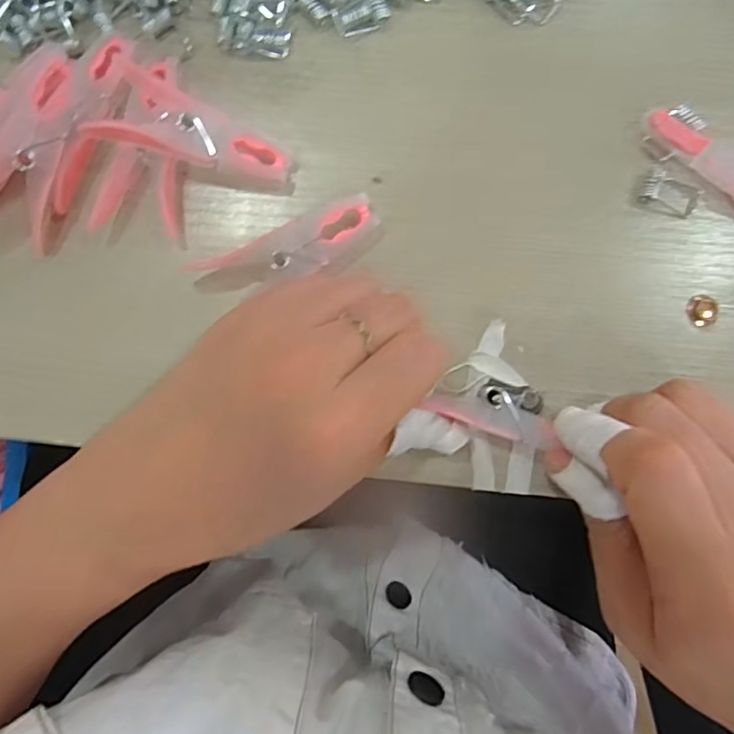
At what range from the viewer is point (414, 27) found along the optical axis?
0.732ft

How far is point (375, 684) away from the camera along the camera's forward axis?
0.762 ft

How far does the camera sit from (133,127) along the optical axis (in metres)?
0.20

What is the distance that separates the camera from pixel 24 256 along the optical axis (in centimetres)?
22.6

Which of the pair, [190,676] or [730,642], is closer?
[730,642]

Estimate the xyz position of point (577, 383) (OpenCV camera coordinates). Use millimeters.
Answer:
(81, 4, 222)

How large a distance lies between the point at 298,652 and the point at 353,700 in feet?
0.08

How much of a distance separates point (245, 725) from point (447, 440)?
0.358 feet

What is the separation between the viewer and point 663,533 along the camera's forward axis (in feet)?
0.53

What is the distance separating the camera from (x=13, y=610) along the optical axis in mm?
197

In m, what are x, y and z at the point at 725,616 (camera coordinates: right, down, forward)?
(0.094, 0.063, 0.162)

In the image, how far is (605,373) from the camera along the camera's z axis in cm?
22.1

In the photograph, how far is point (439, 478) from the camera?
0.731 ft

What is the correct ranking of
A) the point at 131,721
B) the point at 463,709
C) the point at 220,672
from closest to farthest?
1. the point at 131,721
2. the point at 220,672
3. the point at 463,709

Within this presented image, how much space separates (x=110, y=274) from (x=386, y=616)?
22.0cm

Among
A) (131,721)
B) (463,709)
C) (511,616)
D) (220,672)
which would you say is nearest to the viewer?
(131,721)

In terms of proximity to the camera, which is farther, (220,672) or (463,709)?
(463,709)

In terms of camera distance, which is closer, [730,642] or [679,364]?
[730,642]

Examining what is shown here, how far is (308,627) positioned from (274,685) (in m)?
0.04

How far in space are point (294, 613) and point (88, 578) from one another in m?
0.09

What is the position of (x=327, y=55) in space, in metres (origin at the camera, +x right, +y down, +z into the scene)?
(-0.018, -0.139, 0.224)

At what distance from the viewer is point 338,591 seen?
12.82 inches

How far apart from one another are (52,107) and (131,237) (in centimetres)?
5.8
